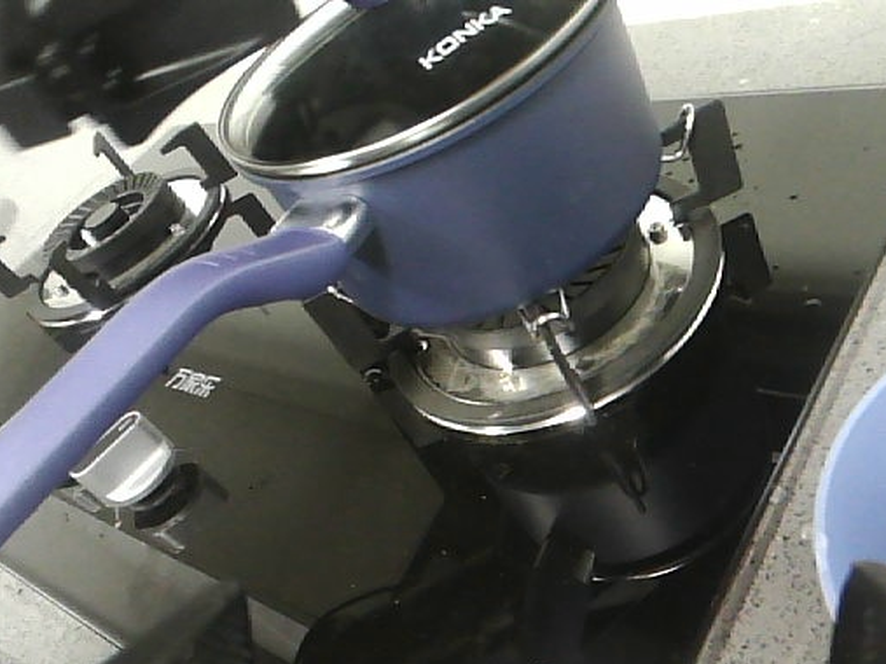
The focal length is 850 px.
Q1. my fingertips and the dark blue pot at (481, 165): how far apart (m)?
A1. 0.205m.

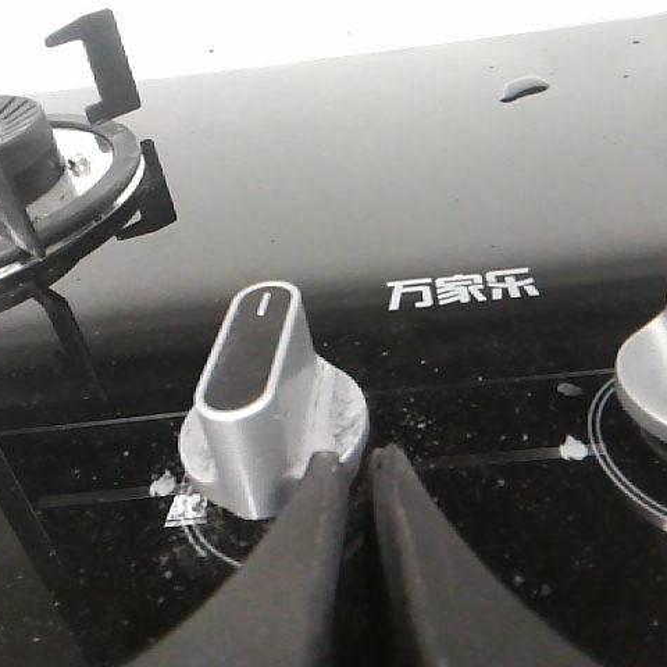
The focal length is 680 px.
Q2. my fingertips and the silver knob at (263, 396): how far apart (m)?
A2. 0.026m.

